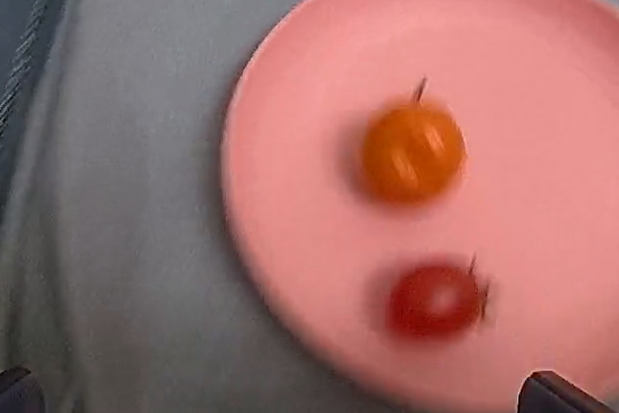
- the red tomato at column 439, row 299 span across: 1.3in
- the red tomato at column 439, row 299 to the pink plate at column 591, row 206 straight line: 3.4in
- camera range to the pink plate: 10.8in
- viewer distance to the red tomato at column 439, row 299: 9.3in
